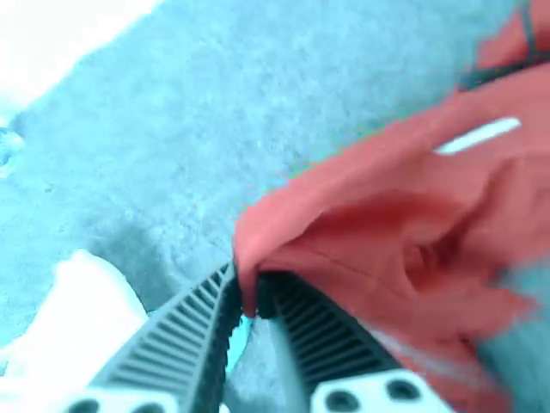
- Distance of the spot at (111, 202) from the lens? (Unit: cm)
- The camera is 38.3 centimetres from the spot at (111, 202).
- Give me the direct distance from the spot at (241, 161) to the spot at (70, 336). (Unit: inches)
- It comes to 7.6 inches.
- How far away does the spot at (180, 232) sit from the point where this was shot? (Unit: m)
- I'd estimate 0.347 metres.
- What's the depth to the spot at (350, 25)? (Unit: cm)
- It's about 35.2 centimetres away.
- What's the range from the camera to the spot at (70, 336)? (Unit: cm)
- Depth: 29.4 centimetres.
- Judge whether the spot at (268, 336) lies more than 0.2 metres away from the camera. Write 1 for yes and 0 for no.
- 1
